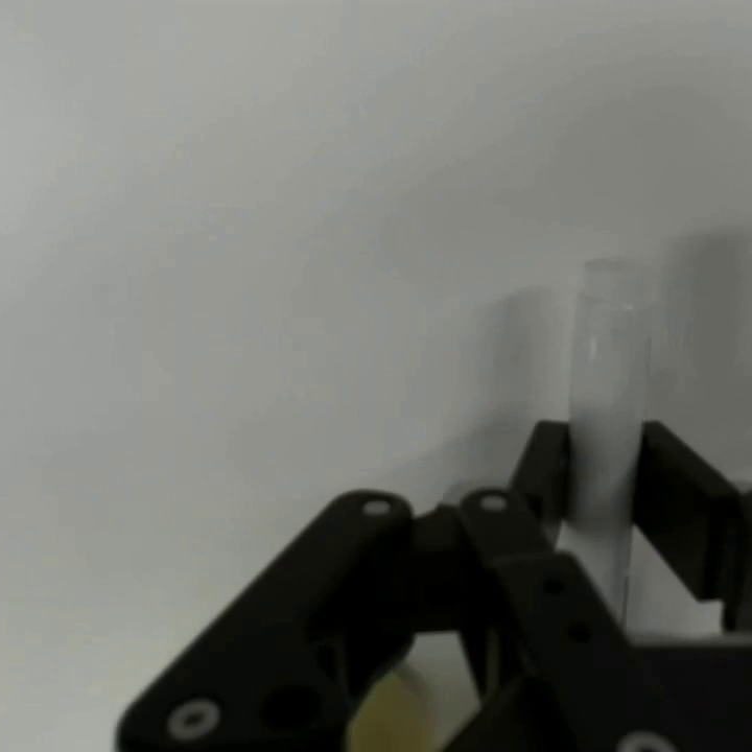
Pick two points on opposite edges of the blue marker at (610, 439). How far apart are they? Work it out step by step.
Physical span ≈ 1.4 cm
Edges: (570, 437), (639, 442)
Span in pixels = √((639 − 570)² + (442 − 437)²) = 69 px
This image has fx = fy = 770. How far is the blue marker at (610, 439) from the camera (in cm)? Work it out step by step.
Depth = focal length × physical span ÷ span in pixels = 770 × 1.4 ÷ 69 = 15.6 cm
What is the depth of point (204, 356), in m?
0.187
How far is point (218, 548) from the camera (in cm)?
20.5
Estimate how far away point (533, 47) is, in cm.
16.1
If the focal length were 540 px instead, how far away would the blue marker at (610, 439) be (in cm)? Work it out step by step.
Depth = focal length × physical span ÷ span in pixels = 540 × 1.4 ÷ 69 = 11.0 cm
